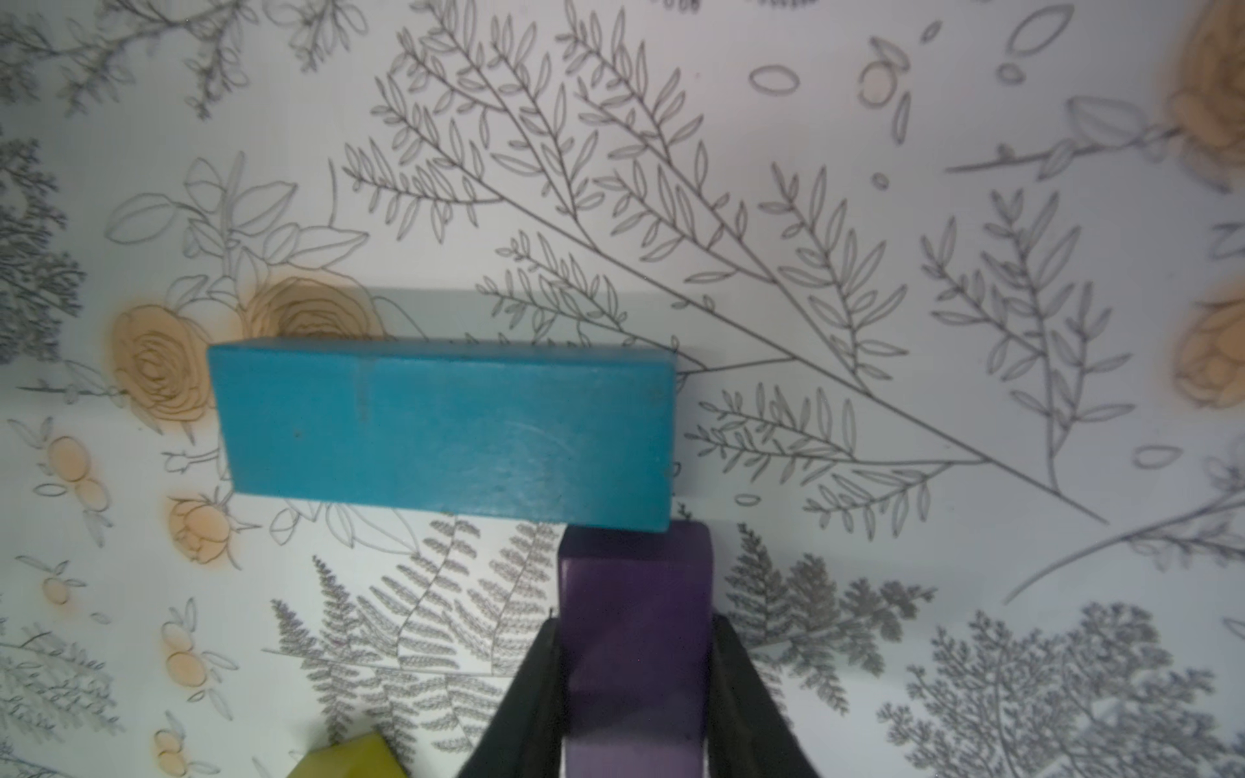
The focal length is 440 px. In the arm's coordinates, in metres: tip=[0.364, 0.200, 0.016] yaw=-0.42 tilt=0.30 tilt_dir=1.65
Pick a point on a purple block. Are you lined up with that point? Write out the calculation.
Purple block: at (633, 579)
Spot straight below the gripper: (631, 640)
Error right in the picture ≈ 0.002 m
Error up in the picture ≈ 0.022 m
Picture right, in the arm's axes = (cos(yaw), sin(yaw)) = (cos(-0.42), sin(-0.42)) = (0.913, -0.408)
Picture up, in the arm's axes = (-sin(yaw), cos(yaw)) = (0.408, 0.913)
Move = error right × picture right + error up × picture up = 0.002 × (0.913, -0.408) + 0.022 × (0.408, 0.913) = (0.011, 0.019) m
New position = tip + move = (0.364, 0.200) + (0.011, 0.019) = (0.375, 0.219) m
Length of the move = √(0.011² + 0.019²) = 0.022 m
Lined up (within 0.02 m)? 0.022 ≥ 0.02, so no
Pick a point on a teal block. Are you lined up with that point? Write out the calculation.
Teal block: at (533, 433)
Spot straight below the gripper: (631, 640)
Error right in the picture ≈ -0.016 m
Error up in the picture ≈ 0.046 m
Picture right, in the arm's axes = (cos(yaw), sin(yaw)) = (cos(-0.42), sin(-0.42)) = (0.913, -0.408)
Picture up, in the arm's axes = (-sin(yaw), cos(yaw)) = (0.408, 0.913)
Move = error right × picture right + error up × picture up = -0.016 × (0.913, -0.408) + 0.046 × (0.408, 0.913) = (0.004, 0.049) m
New position = tip + move = (0.364, 0.200) + (0.004, 0.049) = (0.368, 0.249) m
Length of the move = √(0.004² + 0.049²) = 0.049 m
Lined up (within 0.02 m)? 0.049 ≥ 0.02, so no
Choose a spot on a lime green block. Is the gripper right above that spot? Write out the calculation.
Lime green block: at (360, 752)
Spot straight below the gripper: (631, 640)
Error right in the picture ≈ -0.072 m
Error up in the picture ≈ -0.041 m
Picture right, in the arm's axes = (cos(yaw), sin(yaw)) = (cos(-0.42), sin(-0.42)) = (0.913, -0.408)
Picture up, in the arm's axes = (-sin(yaw), cos(yaw)) = (0.408, 0.913)
Move = error right × picture right + error up × picture up = -0.072 × (0.913, -0.408) + (-0.041) × (0.408, 0.913) = (-0.082, -0.008) m
New position = tip + move = (0.364, 0.200) + (-0.082, -0.008) = (0.282, 0.192) m
Length of the move = √((-0.082)² + (-0.008)²) = 0.082 m
Lined up (within 0.02 m)? 0.082 ≥ 0.02, so no
